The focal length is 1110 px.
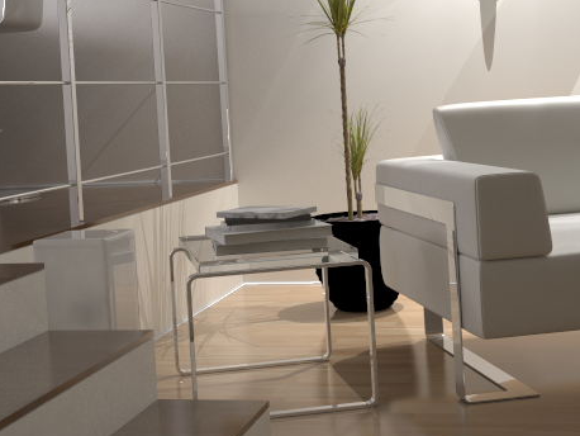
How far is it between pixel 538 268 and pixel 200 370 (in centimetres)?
110

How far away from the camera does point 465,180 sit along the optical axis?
2676mm

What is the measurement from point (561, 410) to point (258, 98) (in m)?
2.32

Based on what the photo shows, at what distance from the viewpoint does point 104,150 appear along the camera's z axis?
489 cm

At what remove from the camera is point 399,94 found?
179 inches

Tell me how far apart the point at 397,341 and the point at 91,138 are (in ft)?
6.41

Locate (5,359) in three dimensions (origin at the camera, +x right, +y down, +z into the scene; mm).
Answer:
(-563, 277, 2227)

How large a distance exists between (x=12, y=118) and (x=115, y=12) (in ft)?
2.27

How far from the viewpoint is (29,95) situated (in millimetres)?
4943

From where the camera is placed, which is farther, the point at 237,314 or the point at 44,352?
the point at 237,314

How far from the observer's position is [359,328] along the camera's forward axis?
3772mm

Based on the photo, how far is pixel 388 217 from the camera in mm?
3378

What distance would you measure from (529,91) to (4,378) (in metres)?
2.88

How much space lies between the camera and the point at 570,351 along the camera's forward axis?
3.29 metres

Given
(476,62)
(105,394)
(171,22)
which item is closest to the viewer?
(105,394)

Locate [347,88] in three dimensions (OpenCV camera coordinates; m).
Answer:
(0.24, -0.54, 4.59)

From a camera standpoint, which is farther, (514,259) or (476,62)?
(476,62)

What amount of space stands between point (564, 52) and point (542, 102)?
1086 millimetres

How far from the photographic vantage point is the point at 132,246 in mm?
2795

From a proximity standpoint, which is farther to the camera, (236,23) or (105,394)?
(236,23)

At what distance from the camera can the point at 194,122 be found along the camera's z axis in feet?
15.6

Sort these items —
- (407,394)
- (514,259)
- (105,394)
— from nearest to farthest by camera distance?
(105,394)
(514,259)
(407,394)

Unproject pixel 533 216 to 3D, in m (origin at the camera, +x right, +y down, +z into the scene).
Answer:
(0.58, -0.01, 2.65)
